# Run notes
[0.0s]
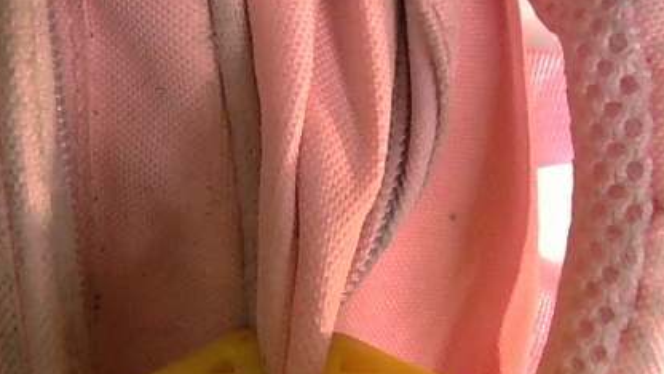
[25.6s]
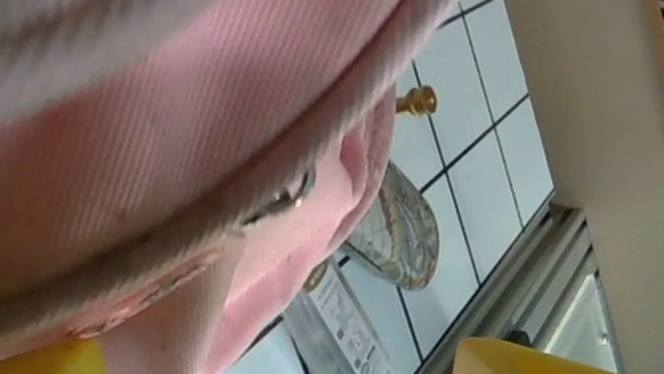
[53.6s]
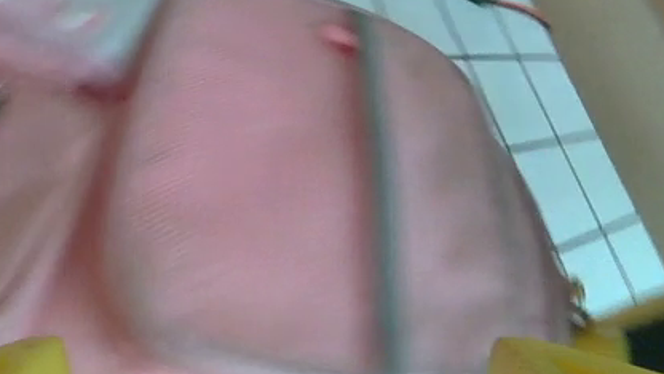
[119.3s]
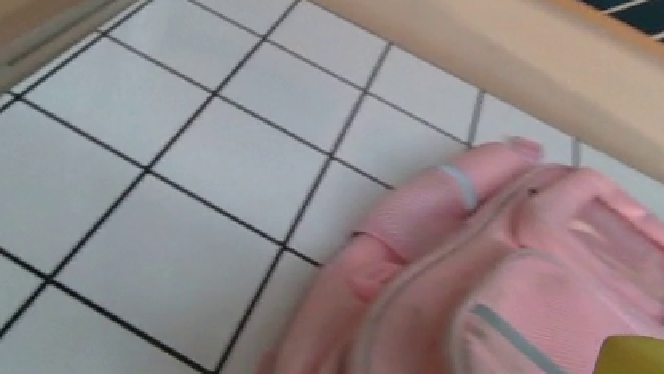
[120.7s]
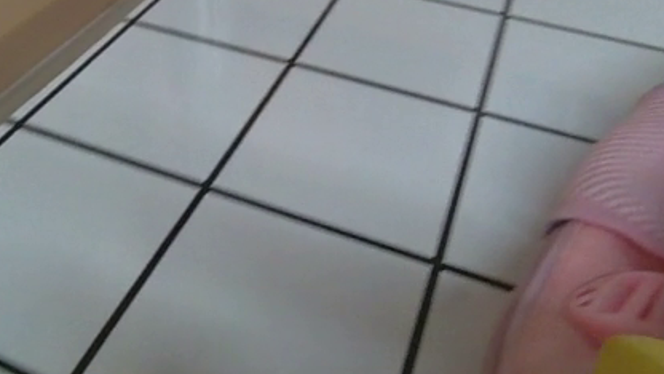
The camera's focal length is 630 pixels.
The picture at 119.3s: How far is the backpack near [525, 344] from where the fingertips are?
216 millimeters
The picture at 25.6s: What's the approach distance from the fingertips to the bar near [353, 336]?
192 millimeters
